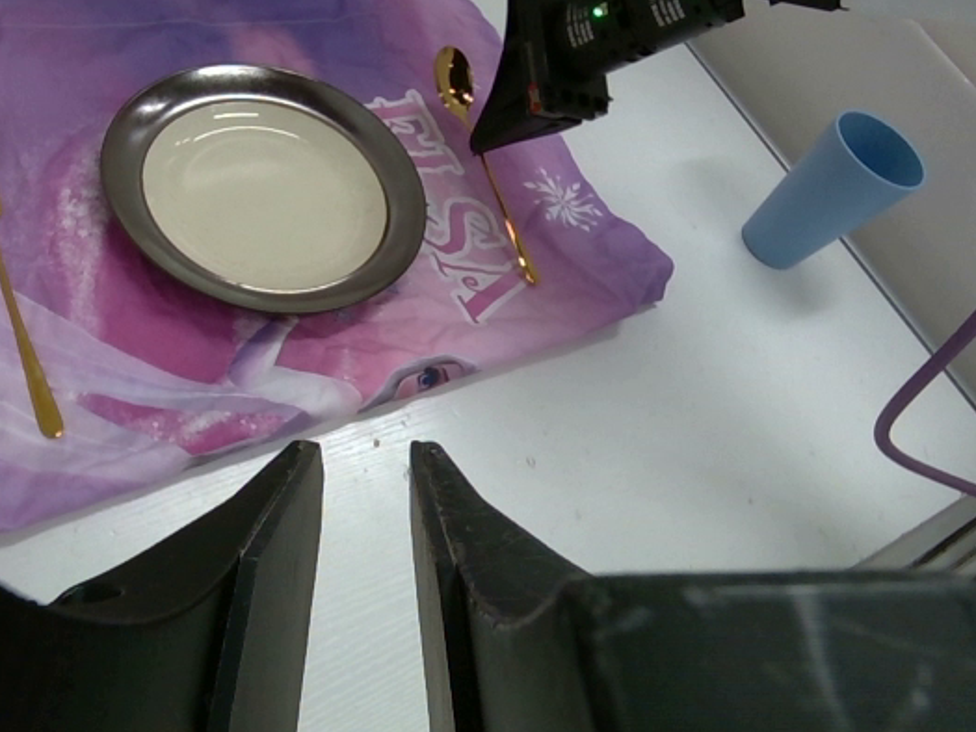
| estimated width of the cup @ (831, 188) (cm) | 7.2 |
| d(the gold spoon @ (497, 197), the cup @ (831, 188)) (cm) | 27.3 |
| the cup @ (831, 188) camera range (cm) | 58.7 |
